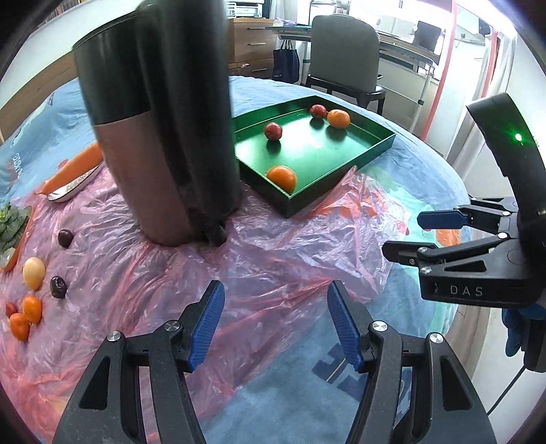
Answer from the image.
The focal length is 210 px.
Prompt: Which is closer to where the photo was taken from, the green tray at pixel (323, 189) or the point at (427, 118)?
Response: green tray at pixel (323, 189)

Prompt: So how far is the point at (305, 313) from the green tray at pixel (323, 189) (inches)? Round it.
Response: 6

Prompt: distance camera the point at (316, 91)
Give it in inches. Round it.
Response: 20

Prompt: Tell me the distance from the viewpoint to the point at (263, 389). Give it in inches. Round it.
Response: 6

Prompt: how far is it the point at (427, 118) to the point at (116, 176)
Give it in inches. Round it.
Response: 69

